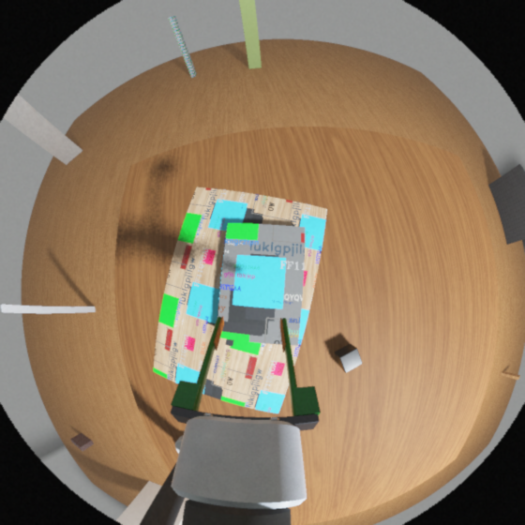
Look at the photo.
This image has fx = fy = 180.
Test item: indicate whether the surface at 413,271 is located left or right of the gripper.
right

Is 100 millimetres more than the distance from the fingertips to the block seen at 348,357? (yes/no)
no

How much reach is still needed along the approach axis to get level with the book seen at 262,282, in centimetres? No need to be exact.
~9 centimetres

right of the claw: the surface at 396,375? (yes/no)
yes

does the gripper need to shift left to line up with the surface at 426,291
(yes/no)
no

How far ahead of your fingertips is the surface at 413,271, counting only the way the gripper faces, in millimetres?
~108 millimetres

